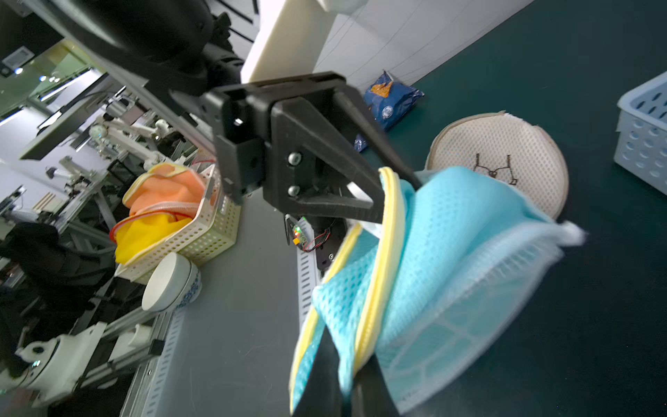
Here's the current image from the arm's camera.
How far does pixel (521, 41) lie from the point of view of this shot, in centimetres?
51.0 centimetres.
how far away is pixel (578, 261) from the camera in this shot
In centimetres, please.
26.2 centimetres.
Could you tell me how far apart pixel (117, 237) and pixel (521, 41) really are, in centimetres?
103.0 centimetres.
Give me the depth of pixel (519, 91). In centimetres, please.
43.4 centimetres.
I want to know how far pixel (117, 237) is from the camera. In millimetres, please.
575 millimetres.
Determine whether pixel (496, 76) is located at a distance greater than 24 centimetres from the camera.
Yep.
